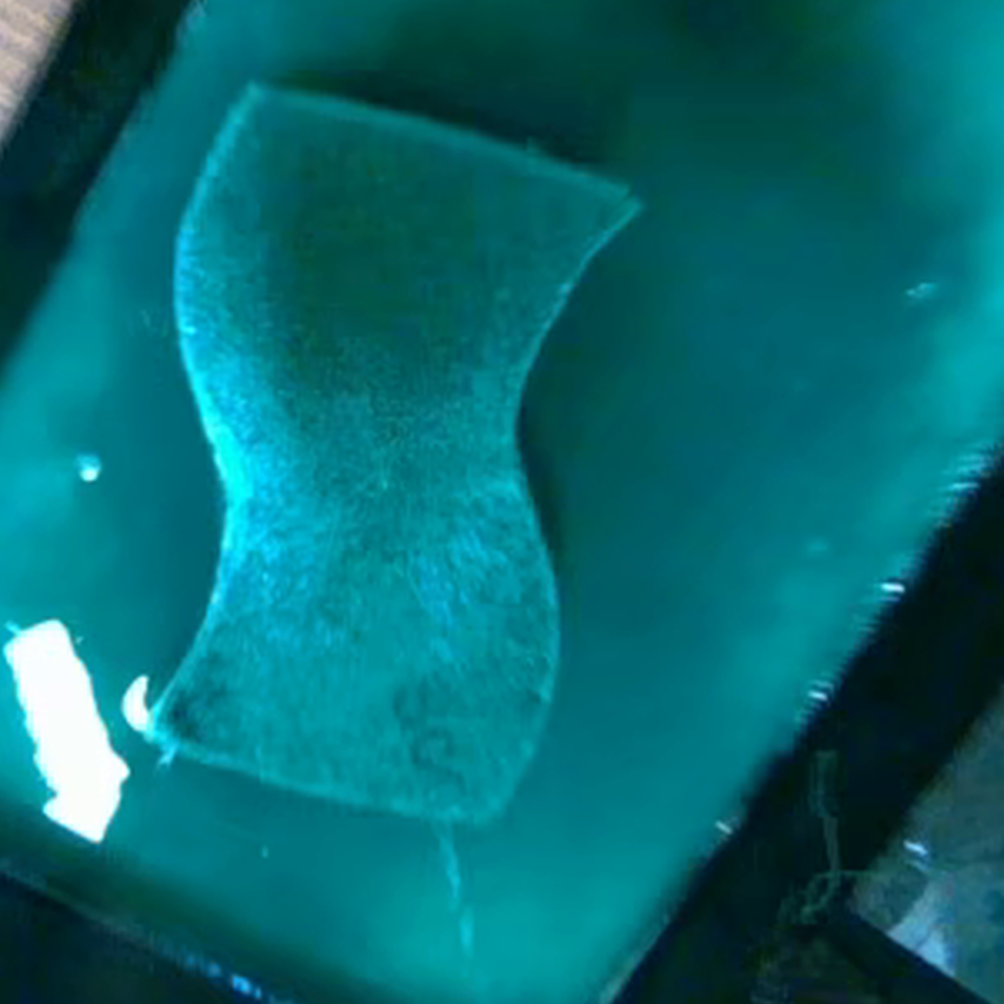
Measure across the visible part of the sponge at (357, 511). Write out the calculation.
Real span ≈ 11.6 cm
Opposite edges: (311, 795), (422, 120)
Span in pixels = sqrt((422 - 311)^2 + (795 - 120)^2) = 684 px
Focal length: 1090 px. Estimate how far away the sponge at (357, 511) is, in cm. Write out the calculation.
Distance = focal length * real span / span in pixels = 1090 * 11.6 / 684 = 18.5 cm
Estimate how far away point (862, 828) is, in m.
0.20
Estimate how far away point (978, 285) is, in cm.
20.6
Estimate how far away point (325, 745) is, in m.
0.19
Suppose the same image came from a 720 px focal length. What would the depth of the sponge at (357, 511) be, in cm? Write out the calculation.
Distance = focal length * real span / span in pixels = 720 * 11.6 / 684 = 12.2 cm
